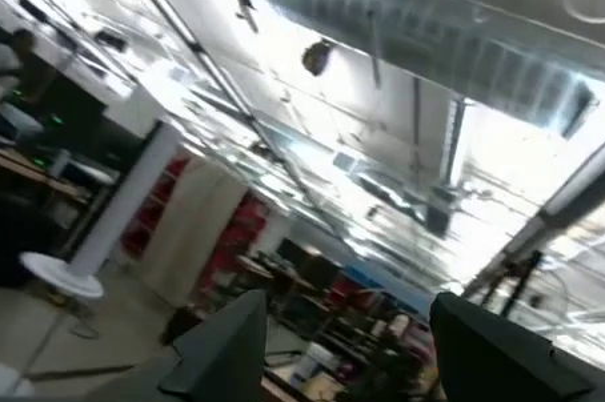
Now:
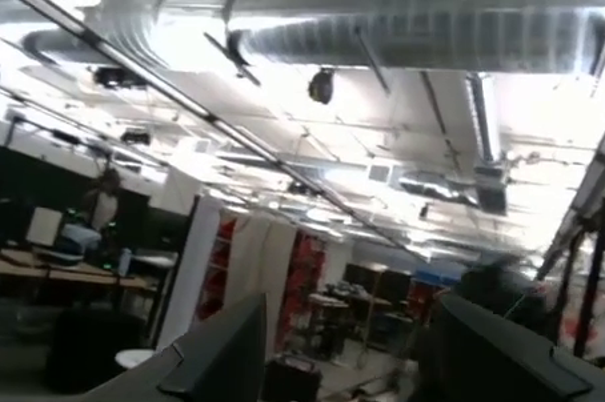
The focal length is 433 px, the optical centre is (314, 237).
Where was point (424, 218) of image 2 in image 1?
[370, 219]
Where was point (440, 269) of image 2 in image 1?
[368, 270]
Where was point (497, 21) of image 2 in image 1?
[500, 56]
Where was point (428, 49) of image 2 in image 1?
[429, 59]
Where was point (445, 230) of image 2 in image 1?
[386, 236]
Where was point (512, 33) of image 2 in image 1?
[508, 73]
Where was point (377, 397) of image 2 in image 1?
[276, 370]
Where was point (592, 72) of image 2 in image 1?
[564, 134]
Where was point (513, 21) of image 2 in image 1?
[513, 62]
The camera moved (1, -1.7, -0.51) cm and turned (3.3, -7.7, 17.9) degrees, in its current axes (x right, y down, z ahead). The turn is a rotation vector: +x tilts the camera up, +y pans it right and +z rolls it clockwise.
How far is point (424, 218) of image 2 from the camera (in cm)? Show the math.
In image 1: (370, 219)
Lens distortion: small
Without the rotation = (370, 219) rotated by (-3.3, 7.7, -17.9) degrees = (425, 218)
Shift in x = 425 − 424 = 1 px, too small to triangulate
Estimated depth ≈ 509.3 cm
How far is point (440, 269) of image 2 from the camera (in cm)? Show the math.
In image 1: (368, 270)
Lens distortion: small
Without the rotation = (368, 270) rotated by (-3.3, 7.7, -17.9) degrees = (440, 268)
Shift in y = 268 − 269 = -1 px, too small to triangulate
Estimated depth ≈ 493.0 cm
